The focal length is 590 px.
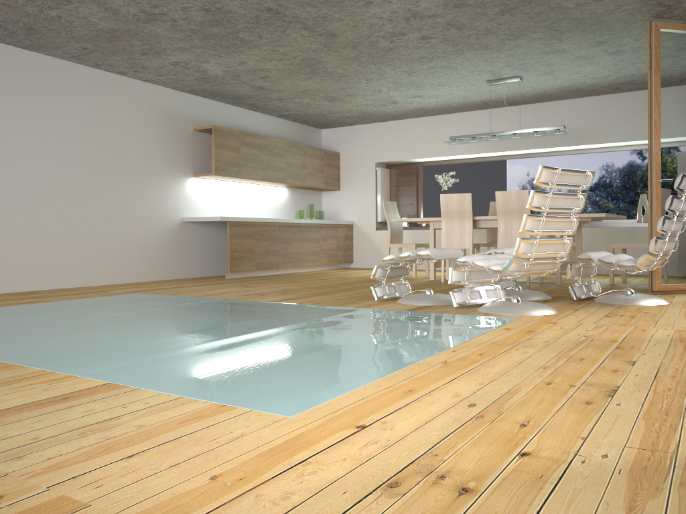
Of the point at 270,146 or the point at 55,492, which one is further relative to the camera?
the point at 270,146

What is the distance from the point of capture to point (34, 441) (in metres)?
1.55

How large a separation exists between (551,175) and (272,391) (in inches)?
97.1

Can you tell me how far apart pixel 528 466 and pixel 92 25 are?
17.6ft

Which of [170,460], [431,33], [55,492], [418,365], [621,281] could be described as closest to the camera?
[55,492]

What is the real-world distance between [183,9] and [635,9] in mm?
3814

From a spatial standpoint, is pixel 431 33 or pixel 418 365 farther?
pixel 431 33

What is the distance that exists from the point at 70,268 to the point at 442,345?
493 cm

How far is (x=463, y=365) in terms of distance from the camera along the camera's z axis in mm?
2422

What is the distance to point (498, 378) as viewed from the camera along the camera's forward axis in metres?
2.20

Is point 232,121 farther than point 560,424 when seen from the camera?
Yes

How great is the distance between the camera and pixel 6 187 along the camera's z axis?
19.2 ft

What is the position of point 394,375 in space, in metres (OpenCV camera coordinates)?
(0.20, 0.52, 2.25)

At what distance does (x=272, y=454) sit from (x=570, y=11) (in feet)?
16.0

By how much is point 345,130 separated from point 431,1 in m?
5.51

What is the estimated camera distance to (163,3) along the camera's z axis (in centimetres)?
484

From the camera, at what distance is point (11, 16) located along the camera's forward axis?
511 cm

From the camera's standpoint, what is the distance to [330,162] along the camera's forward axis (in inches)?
398

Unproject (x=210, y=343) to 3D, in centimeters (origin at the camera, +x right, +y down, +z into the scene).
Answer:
(-66, 52, 296)

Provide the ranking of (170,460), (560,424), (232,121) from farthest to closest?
(232,121)
(560,424)
(170,460)

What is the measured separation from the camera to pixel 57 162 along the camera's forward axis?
6.29 metres

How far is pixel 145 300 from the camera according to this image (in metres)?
5.08

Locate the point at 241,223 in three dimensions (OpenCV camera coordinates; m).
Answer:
(-1.33, -0.21, 7.81)
